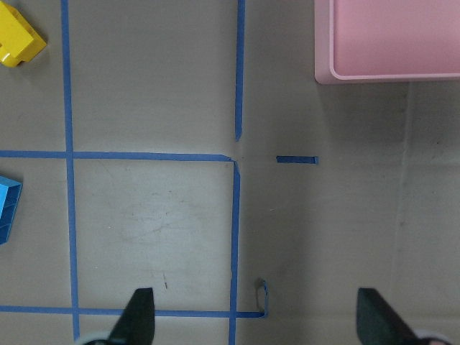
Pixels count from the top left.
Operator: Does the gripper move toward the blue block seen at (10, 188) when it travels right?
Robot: nope
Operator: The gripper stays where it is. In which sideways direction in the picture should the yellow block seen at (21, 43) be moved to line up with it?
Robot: right
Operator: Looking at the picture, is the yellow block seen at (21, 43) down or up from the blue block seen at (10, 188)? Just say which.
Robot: up
